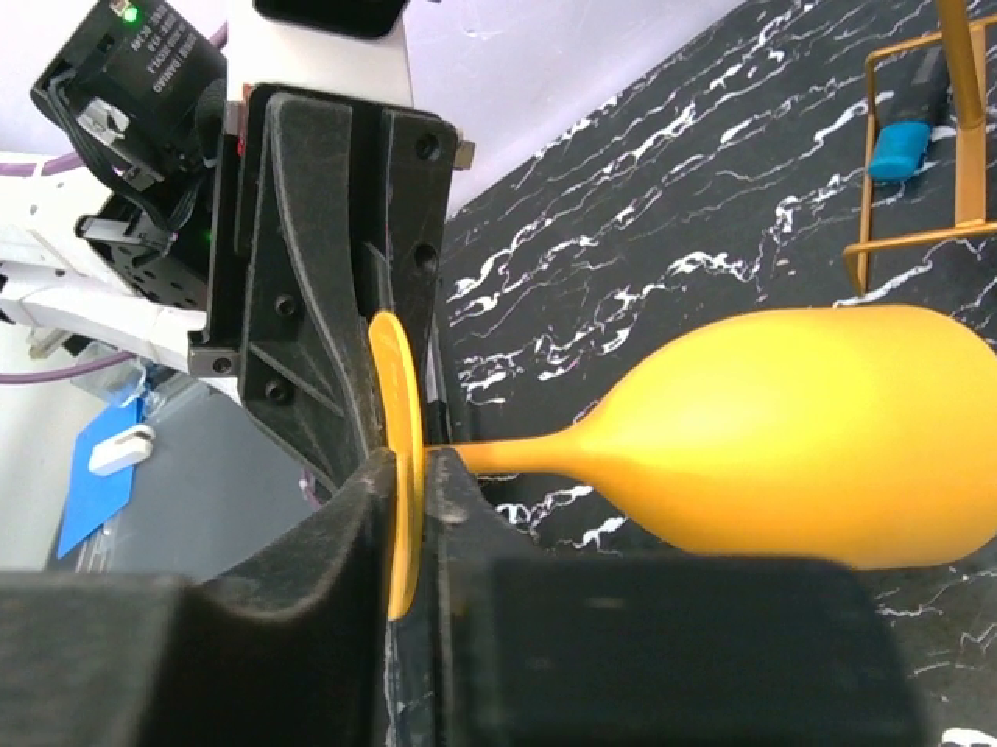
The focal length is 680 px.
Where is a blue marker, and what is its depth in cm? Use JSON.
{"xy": [913, 112], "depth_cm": 41.3}
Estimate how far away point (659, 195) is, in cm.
53.7
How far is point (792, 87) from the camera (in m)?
0.507
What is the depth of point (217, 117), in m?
0.241
